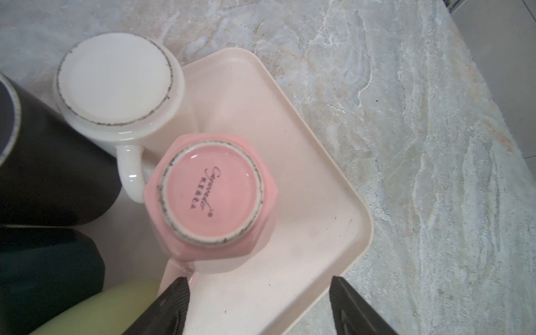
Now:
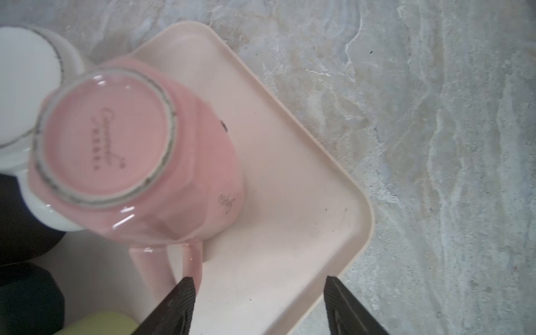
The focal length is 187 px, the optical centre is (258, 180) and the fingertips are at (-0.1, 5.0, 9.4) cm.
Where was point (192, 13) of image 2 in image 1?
[240, 40]
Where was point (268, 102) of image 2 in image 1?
[297, 125]
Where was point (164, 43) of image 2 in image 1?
[217, 61]
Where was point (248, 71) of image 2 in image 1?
[285, 98]
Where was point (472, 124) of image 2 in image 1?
[445, 169]
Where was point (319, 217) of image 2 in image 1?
[329, 223]
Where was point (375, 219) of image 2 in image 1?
[372, 231]
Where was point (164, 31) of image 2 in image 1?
[219, 52]
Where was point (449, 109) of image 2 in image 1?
[429, 155]
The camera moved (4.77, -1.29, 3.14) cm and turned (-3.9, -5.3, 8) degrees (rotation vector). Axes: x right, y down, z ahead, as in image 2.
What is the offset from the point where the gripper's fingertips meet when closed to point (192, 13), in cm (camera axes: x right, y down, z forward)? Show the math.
In image 1: (240, 40)
Lens distortion: small
Without the rotation = (240, 40) rotated by (3.9, 5.3, -8) degrees = (236, 24)
Shift in x = 236 − 192 = 44 px
Pixels from centre = 236 − 258 = -22 px
Depth = (focal length × move right − pixels from centre × move ahead) ÷ shift = (187 × 4.77 − (-22) × 3.14) ÷ 44 = (891.99 − (-69.08)) ÷ 44 = 961.07 ÷ 44 = 21.8 cm
Right of the camera ≈ -7.6 cm
Down from the camera ≈ -18.3 cm
From the fingertips = (right, down, depth) − fingertips = (-7.6, -18.3, 21.8) − (-0.1, 5.0, 9.4) = (-7.5, -23.3, 12.4) cm
Is that point where the fingertips would close? no
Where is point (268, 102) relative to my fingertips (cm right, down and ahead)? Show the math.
In image 1: (297, 125)
Lens distortion: small
Without the rotation = (297, 125) rotated by (3.9, 5.3, -8) degrees = (307, 103)
Shift in x = 307 − 268 = 39 px
Pixels from centre = 307 − 258 = 49 px
Depth = (focal length × move right − pixels from centre × move ahead) ÷ shift = (187 × 4.77 − 49 × 3.14) ÷ 39 = (891.99 − 153.86) ÷ 39 = 738.13 ÷ 39 = 18.9 cm
Right of the camera ≈ 1.0 cm
Down from the camera ≈ -7.4 cm
From the fingertips = (right, down, depth) − fingertips = (1.0, -7.4, 18.9) − (-0.1, 5.0, 9.4) = (1.1, -12.4, 9.5) cm
Is that point where the fingertips would close? no
